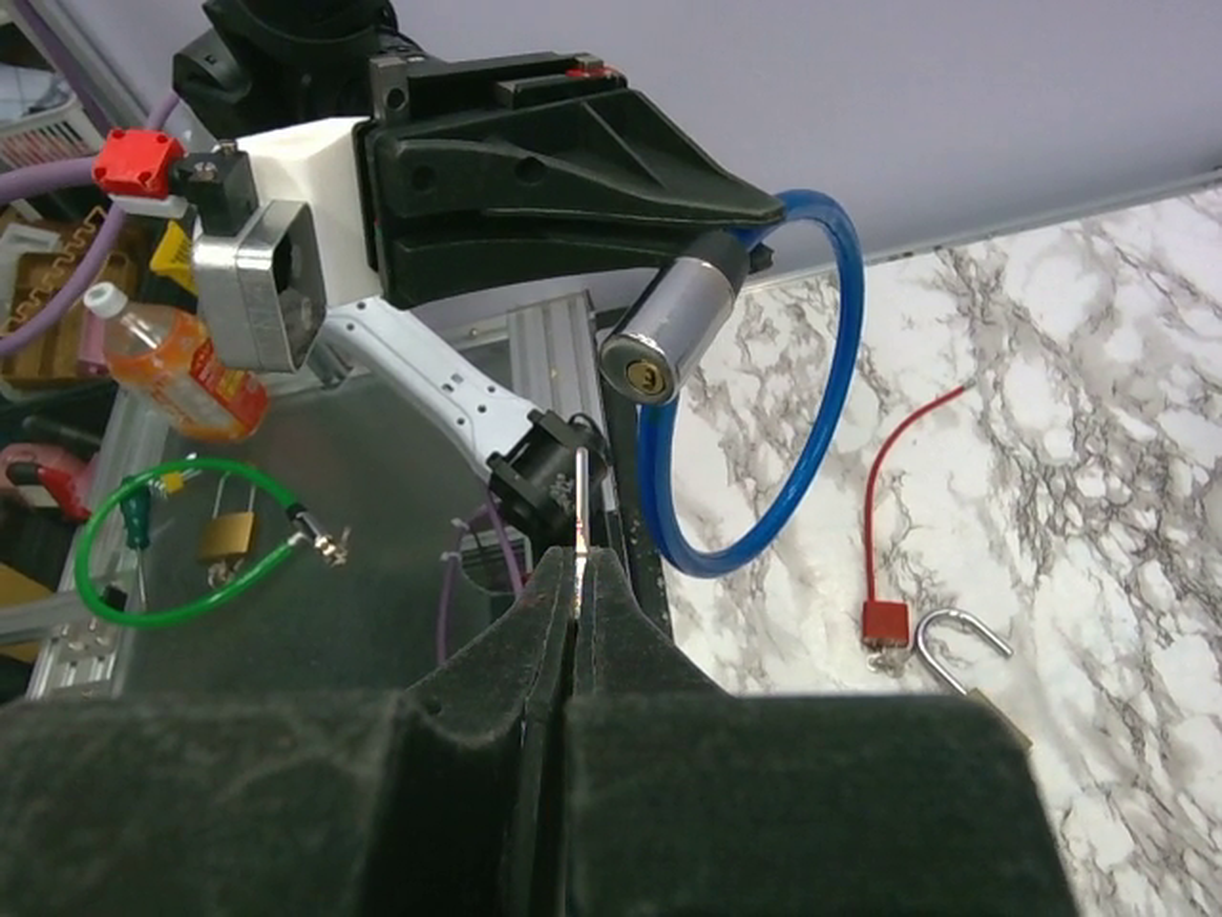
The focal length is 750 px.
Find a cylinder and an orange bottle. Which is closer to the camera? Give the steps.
Cylinder: at (663, 335), depth: about 19.7 cm
Orange bottle: at (159, 352), depth: about 70.6 cm
Depths: 19.7 < 70.6
Closer to the camera: cylinder
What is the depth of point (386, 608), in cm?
68.0
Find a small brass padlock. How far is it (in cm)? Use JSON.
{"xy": [226, 539], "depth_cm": 74.2}
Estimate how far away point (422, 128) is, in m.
0.223
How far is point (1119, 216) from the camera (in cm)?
74.6
